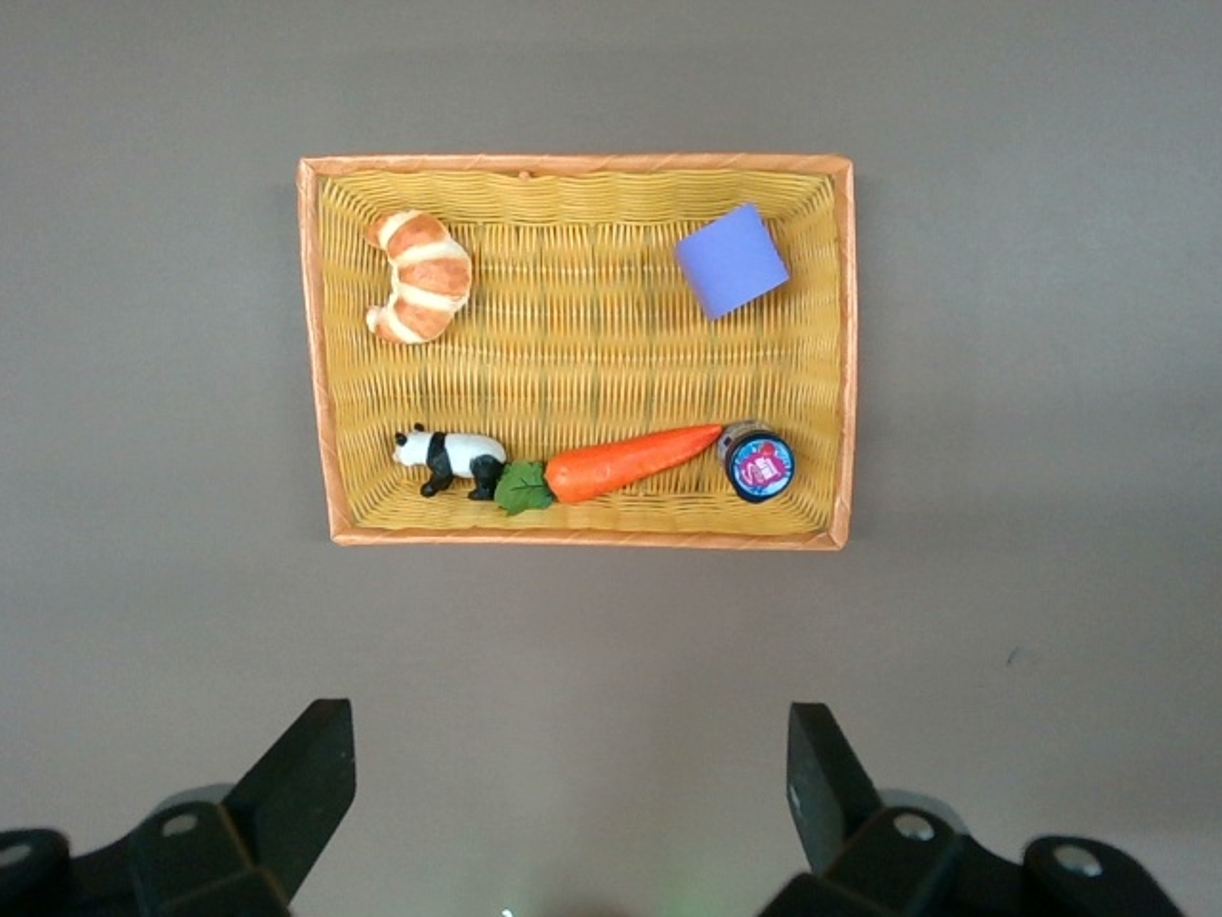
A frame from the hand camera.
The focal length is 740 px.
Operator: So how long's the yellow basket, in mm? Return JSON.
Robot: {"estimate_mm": 399}
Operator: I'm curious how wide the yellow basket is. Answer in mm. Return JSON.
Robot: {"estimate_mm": 278}
